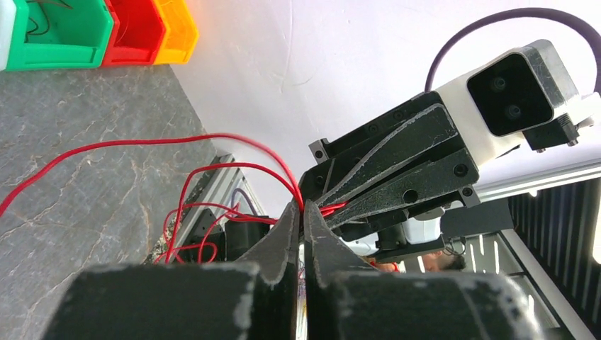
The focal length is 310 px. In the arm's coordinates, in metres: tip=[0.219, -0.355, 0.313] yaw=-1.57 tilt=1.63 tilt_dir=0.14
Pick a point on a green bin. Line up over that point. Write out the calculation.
Green bin: pixel (61, 32)
Where the gripper would land: left of the image
Gap right in the image: about -0.109 m (measured in the arm's xy plane; from this camera angle, the point appears right of the landing spot)
Gap up in the image: about 0.310 m
Image right, in the arm's axes = (cos(yaw), sin(yaw)) = (cos(-1.57), sin(-1.57)) = (0.001, -1.000)
Image up, in the arm's axes = (-sin(yaw), cos(yaw)) = (1.000, 0.001)
Move = gap right * image right + gap up * image up = -0.109 * (0.001, -1.000) + 0.310 * (1.000, 0.001) = (0.310, 0.109) m
Target = tip + move = (0.219, -0.355) + (0.310, 0.109) = (0.529, -0.246) m
Distance to move = sqrt(0.310^2 + 0.109^2) = 0.329 m
Already lined up (within 0.02 m)? 0.329 >= 0.02, so no
